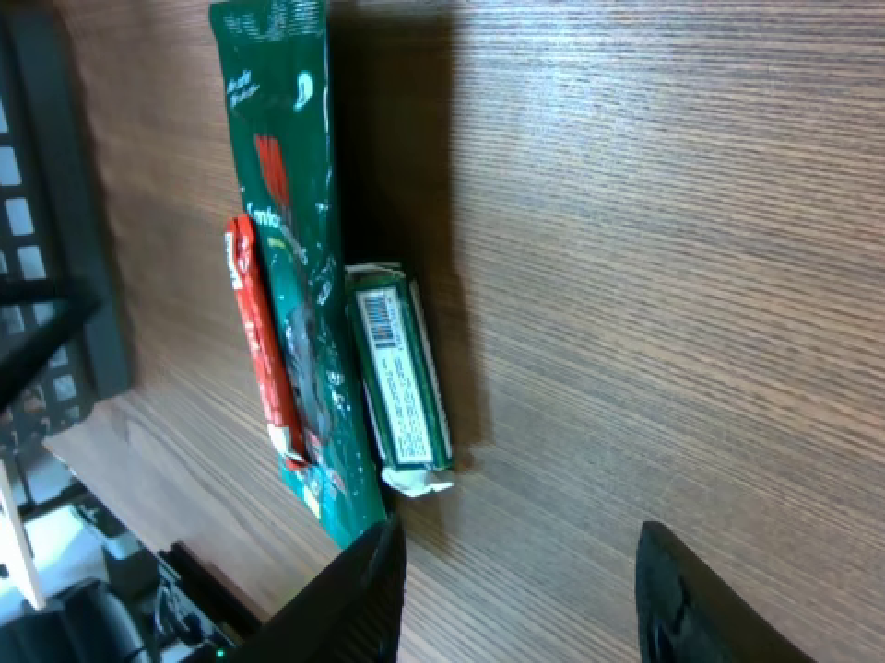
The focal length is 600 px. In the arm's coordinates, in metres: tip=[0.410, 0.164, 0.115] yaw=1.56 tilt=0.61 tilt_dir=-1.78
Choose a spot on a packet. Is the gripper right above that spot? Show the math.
Packet: at (270, 30)
Spot straight below the gripper: (741, 340)
Error right in the image ≈ -0.192 m
Error up in the image ≈ 0.104 m
Image right, in the arm's axes = (cos(yaw), sin(yaw)) = (cos(1.56), sin(1.56)) = (0.011, 1.000)
Image up, in the arm's axes = (-sin(yaw), cos(yaw)) = (-1.000, 0.011)
Move = error right × image right + error up × image up = -0.192 × (0.011, 1.000) + 0.104 × (-1.000, 0.011) = (-0.106, -0.191) m
Target = tip + move = (0.410, 0.164) + (-0.106, -0.191) = (0.304, -0.027) m
Distance to move = √((-0.106)² + (-0.191)²) = 0.218 m
Lined up (within 0.02 m)? 0.218 ≥ 0.02, so no
